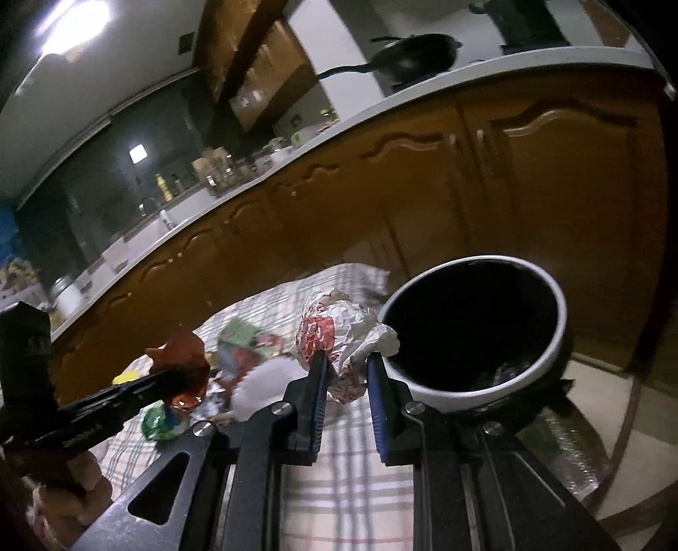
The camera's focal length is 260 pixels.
As for the surface at 287,447 and the surface at 176,239, the farther away is the surface at 176,239.
From the viewpoint of this photo, the surface at 259,110 is 1.49 metres away.
When the surface at 293,115 and the surface at 512,174 are compared by camera distance, the farther is the surface at 293,115.
The depth of the surface at 331,270 is 0.52 metres.
Relative to the camera, the surface at 247,215 sits at a depth of 1.51 metres.
Measured point to point, the surface at 512,174 and the surface at 331,270 are 0.44 metres apart.
A string stretched from the surface at 293,115 to the surface at 176,239 would measure 1.30 metres.
